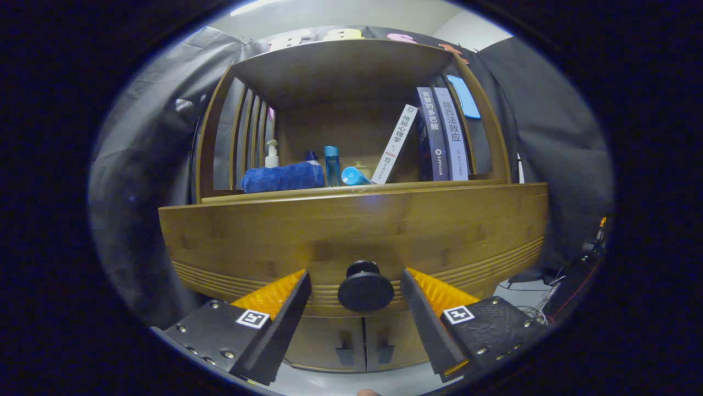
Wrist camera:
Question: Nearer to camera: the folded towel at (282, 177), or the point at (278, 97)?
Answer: the folded towel at (282, 177)

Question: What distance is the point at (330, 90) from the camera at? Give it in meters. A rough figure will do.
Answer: ~0.46 metres

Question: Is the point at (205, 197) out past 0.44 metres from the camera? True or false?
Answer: false

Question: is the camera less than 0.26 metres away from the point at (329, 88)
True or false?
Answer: false

